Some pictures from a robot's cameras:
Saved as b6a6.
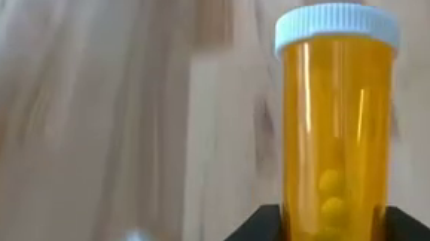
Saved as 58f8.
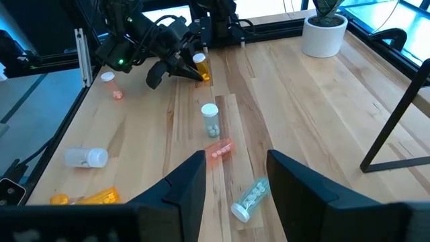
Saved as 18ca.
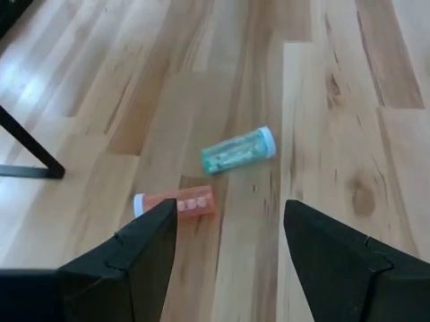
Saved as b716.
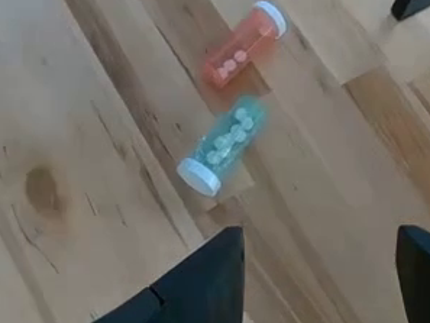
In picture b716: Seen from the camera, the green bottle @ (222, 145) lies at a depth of 28.3cm.
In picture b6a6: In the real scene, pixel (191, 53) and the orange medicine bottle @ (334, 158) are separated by 28.0cm, point to point.
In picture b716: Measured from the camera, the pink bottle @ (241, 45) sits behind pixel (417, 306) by 23.3cm.
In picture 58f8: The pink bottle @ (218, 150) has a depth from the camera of 36.3cm.
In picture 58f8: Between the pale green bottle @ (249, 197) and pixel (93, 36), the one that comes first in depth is the pale green bottle @ (249, 197).
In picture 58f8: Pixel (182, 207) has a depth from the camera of 6.0cm.
